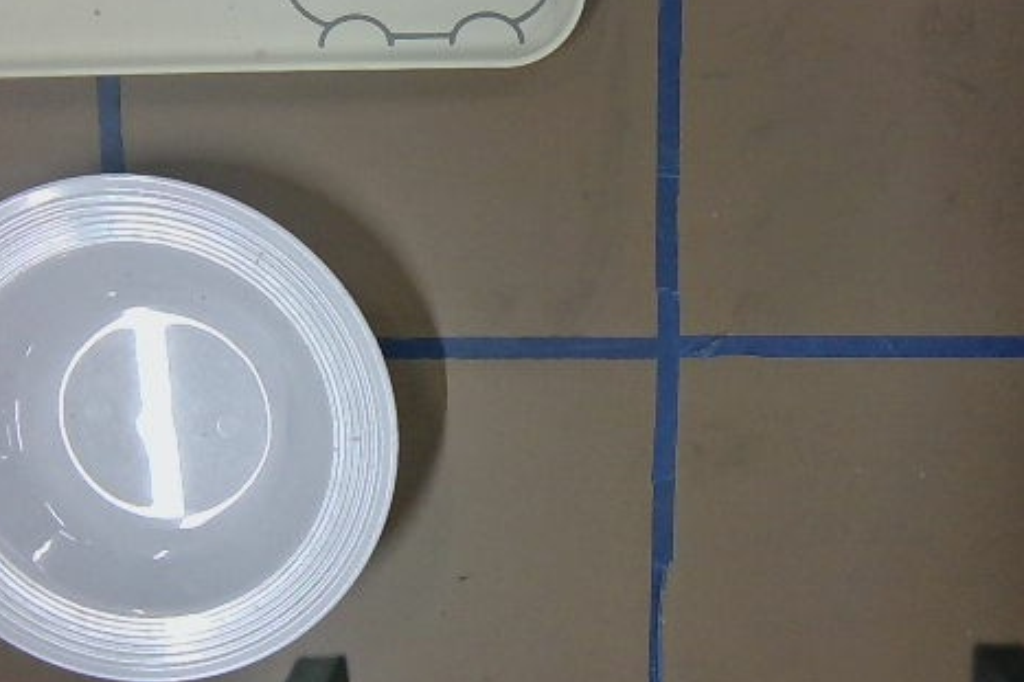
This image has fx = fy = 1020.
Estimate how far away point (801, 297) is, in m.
0.46
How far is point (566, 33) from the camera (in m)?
0.43
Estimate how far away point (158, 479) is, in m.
0.46
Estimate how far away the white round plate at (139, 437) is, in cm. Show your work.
True span ≈ 22.5 cm
Opposite edges: (135, 176), (135, 680)
Apparent span = 680 - 176 = 504 px
Depth = focal length · true span / apparent span = 1020 · 22.5 / 504 = 45.5 cm
